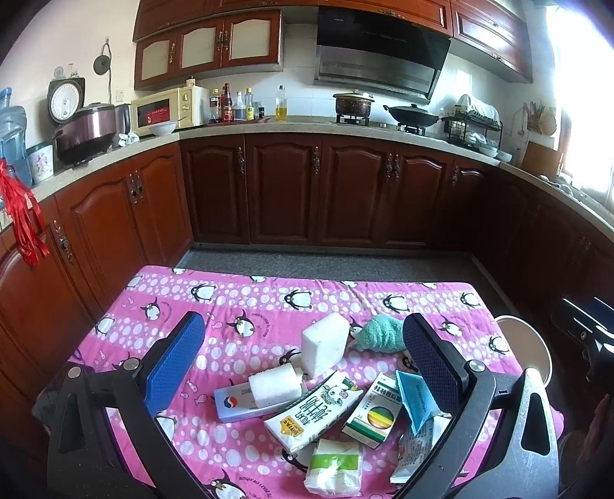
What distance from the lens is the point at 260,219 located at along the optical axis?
1372 millimetres

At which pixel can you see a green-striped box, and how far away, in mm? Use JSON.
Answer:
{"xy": [373, 416], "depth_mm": 216}

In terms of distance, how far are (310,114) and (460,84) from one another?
4.325 ft

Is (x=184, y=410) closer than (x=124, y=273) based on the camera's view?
Yes

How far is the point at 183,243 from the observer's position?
1310 mm

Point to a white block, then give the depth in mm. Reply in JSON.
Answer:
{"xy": [324, 342], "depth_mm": 265}

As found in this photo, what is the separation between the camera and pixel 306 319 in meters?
0.401

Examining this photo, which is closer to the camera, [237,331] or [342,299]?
[237,331]

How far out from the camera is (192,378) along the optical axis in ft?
0.931

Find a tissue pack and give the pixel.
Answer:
(334, 467)

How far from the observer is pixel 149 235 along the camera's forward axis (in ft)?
3.125

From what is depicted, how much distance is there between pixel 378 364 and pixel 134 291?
0.498 meters

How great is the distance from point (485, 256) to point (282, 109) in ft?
5.632

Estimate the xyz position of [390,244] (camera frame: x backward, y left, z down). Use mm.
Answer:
(-1458, -558, -48)

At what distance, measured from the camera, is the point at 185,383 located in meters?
0.275

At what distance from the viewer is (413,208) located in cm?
131.4

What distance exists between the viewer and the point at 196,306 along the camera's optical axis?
1.343 feet

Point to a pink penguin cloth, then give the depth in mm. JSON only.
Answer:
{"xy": [237, 295], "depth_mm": 442}

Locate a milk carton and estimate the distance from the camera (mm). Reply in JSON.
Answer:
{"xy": [312, 411], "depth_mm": 229}

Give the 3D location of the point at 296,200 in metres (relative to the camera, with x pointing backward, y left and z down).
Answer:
(-1.308, 0.043, -0.286)

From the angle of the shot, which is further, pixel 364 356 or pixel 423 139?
pixel 423 139

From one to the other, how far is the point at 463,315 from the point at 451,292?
0.073 m

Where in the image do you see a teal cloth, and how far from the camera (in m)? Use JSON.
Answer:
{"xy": [379, 337], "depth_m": 0.322}
